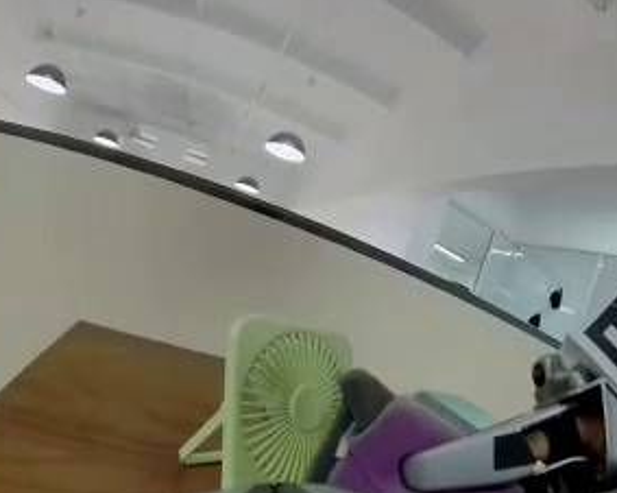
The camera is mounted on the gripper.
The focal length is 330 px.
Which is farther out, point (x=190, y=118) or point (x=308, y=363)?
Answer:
point (x=190, y=118)
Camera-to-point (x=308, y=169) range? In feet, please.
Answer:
19.2
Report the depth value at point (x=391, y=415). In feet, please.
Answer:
0.6
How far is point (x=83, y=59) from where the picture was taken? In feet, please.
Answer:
13.5
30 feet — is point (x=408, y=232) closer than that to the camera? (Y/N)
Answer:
Y
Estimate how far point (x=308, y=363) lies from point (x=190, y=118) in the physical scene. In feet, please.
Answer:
18.8
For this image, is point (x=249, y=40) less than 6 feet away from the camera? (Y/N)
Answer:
N
